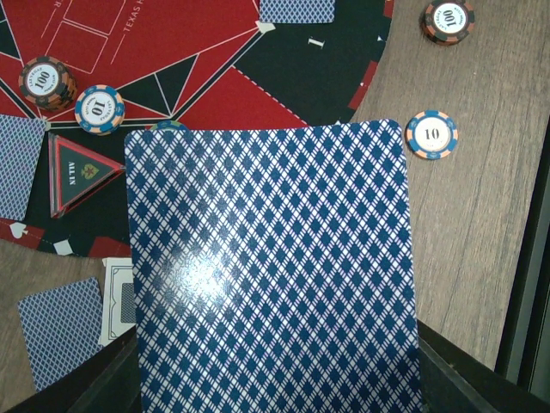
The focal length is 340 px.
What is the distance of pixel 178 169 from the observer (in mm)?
70

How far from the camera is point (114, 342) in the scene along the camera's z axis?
2.87 inches

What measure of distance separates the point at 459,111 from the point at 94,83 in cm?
30.3

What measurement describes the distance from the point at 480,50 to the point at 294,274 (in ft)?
0.980

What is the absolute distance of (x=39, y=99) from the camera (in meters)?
0.265

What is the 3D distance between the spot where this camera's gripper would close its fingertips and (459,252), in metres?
0.216

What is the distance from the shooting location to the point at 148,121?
277mm

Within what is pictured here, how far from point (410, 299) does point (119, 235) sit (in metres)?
0.251

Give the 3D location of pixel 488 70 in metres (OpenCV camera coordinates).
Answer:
(0.172, -0.113, 0.273)

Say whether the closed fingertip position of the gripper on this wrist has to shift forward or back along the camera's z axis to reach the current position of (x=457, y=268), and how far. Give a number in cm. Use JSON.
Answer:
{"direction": "forward", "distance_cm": 16.3}

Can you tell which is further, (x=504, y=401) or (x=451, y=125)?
(x=451, y=125)

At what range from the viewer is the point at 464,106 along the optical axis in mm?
271

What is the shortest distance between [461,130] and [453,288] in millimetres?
126

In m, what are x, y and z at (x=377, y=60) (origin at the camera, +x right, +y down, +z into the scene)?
(0.081, -0.122, 0.274)

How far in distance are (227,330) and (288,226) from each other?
0.084 feet

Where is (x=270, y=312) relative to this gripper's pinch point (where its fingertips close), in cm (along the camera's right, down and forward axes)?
(-0.2, -1.3, -2.3)

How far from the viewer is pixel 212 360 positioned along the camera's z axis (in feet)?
0.235

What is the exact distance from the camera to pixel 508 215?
261 millimetres

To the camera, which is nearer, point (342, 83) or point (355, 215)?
point (355, 215)

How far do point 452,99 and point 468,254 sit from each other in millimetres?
125

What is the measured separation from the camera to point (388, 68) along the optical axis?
276mm

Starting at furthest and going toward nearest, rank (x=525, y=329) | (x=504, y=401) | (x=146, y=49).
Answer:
(x=146, y=49)
(x=525, y=329)
(x=504, y=401)

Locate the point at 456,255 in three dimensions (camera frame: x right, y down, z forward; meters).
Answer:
(0.138, 0.035, 0.260)

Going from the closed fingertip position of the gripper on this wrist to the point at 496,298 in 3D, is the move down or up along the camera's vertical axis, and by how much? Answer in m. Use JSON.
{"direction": "down", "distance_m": 0.033}

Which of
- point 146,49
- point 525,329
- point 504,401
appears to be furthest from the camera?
point 146,49

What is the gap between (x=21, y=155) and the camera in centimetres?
27.7
